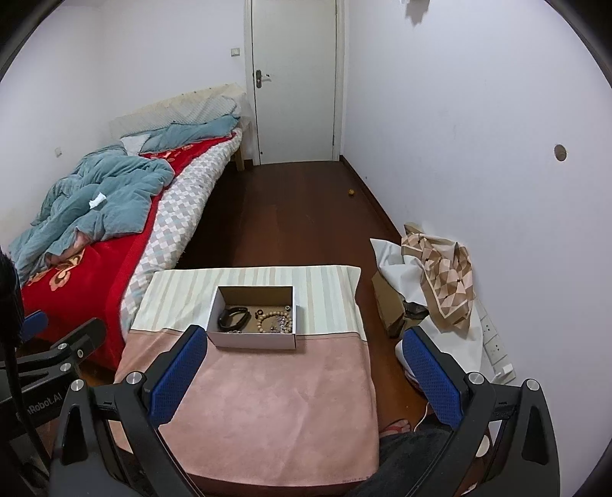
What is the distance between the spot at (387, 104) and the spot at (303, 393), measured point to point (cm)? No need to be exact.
about 156 cm
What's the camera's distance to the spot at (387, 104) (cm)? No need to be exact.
about 119 cm
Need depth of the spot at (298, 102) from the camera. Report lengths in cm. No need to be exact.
about 197 cm
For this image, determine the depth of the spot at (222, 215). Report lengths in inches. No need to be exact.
about 66 in
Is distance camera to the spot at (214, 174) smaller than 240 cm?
yes
